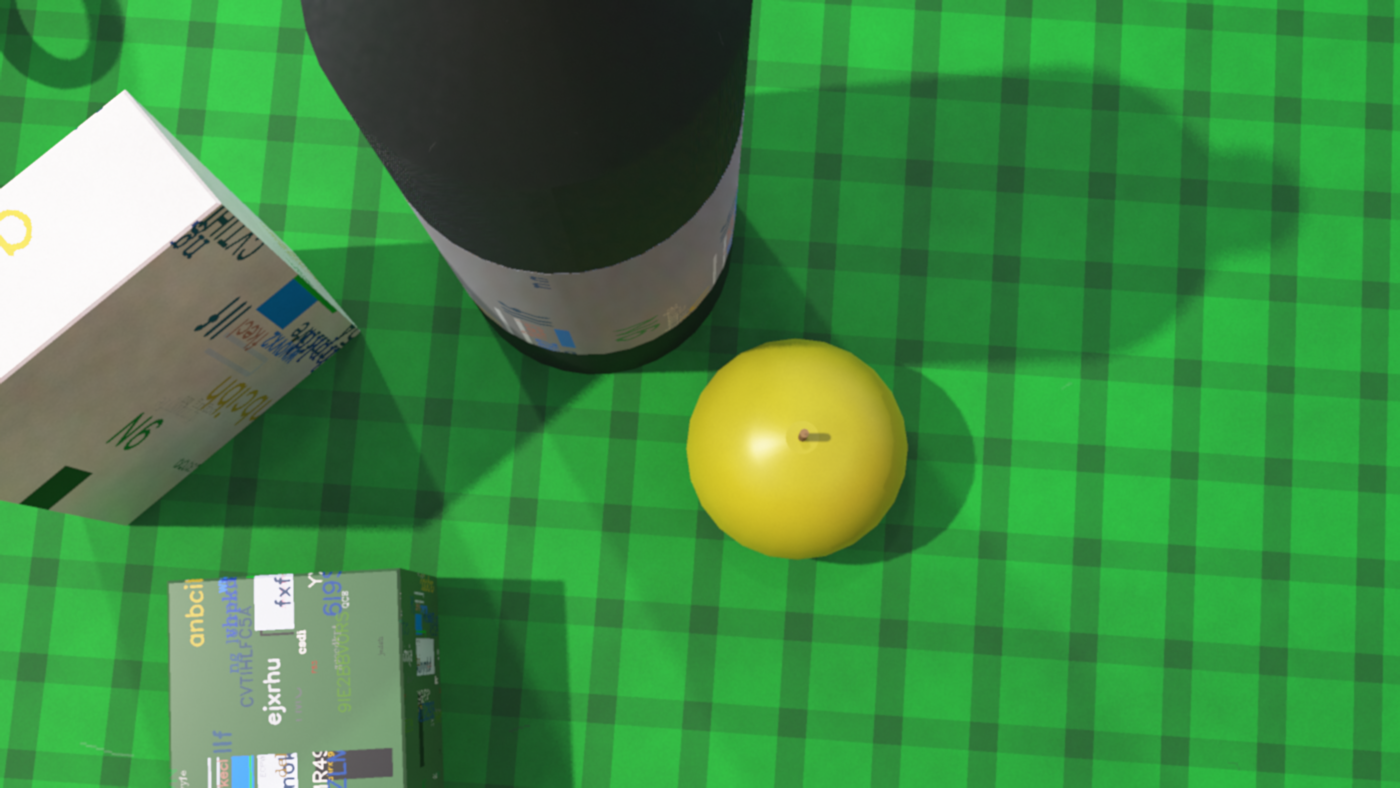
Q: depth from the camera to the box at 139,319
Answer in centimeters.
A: 42.1 centimeters
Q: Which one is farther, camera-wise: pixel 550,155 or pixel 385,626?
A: pixel 385,626
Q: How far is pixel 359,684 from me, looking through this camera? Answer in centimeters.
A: 47.9 centimeters
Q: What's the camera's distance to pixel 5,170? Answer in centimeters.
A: 57.2 centimeters
